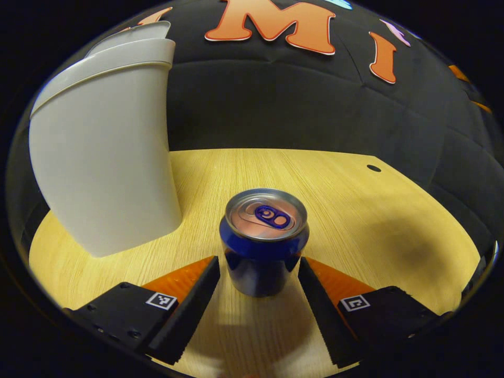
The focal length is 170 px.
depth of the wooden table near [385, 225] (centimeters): 24.4
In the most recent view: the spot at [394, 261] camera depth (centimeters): 17.2
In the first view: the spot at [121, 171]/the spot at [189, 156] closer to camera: spot at [121, 171]
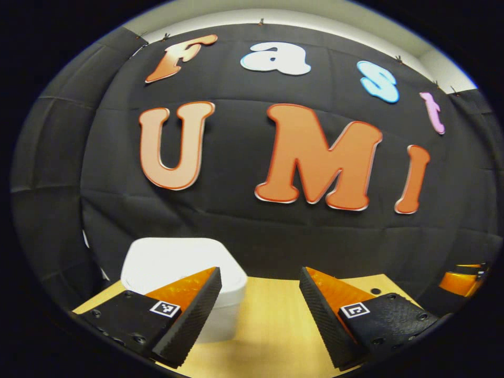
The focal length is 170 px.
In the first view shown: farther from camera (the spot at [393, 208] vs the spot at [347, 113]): spot at [347, 113]
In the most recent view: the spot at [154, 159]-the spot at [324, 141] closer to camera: spot at [324, 141]
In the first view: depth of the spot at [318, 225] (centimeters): 25.6
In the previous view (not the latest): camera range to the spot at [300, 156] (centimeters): 49.1
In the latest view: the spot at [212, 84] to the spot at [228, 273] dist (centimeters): 60.6
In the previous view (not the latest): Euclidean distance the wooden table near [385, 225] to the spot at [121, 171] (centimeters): 43.5
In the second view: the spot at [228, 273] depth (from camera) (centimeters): 25.3
